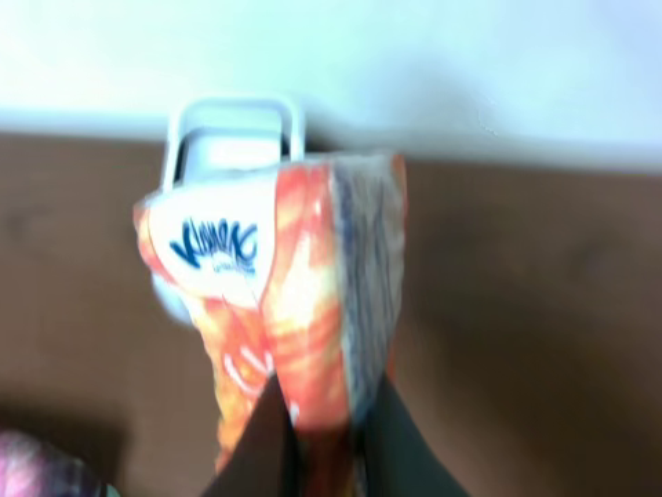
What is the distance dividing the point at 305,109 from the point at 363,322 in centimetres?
29.8

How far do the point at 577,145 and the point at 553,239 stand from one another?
81 millimetres

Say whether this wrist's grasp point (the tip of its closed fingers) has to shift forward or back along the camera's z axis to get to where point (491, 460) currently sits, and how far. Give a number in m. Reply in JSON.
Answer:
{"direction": "forward", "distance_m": 0.160}

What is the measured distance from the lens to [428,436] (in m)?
0.26

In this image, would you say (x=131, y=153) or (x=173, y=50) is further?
(x=131, y=153)

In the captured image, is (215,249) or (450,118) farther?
(450,118)

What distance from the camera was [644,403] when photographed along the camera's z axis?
0.26m

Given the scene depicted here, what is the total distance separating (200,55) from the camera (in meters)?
0.31

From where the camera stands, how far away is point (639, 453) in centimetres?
25.2

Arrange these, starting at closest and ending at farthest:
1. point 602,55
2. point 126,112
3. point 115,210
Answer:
point 602,55, point 115,210, point 126,112

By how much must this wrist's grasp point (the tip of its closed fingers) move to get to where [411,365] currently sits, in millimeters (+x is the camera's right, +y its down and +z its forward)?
(54, 39, 188)

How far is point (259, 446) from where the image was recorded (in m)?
0.06

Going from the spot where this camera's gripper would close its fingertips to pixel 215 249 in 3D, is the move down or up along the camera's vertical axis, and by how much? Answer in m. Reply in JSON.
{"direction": "up", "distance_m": 0.034}

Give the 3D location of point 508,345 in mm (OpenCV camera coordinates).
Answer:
(111, 61, 285)

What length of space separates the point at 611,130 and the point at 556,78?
0.07 meters

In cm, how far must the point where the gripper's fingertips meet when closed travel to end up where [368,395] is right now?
2.2

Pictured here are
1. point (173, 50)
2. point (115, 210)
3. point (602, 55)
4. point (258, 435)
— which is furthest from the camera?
point (115, 210)

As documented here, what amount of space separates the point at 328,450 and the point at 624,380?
0.882 feet

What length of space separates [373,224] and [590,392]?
10.13 inches

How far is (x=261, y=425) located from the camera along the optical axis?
70mm

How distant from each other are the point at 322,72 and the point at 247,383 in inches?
10.44

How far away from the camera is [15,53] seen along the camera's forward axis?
336 millimetres

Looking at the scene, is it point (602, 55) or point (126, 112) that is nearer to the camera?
point (602, 55)

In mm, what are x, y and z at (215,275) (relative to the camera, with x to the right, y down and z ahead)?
(-21, 5, 82)

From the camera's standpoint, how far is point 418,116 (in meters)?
0.34

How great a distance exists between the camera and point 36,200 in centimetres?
36.3

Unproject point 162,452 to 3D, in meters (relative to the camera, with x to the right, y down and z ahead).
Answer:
(-0.103, 0.123, 0.267)
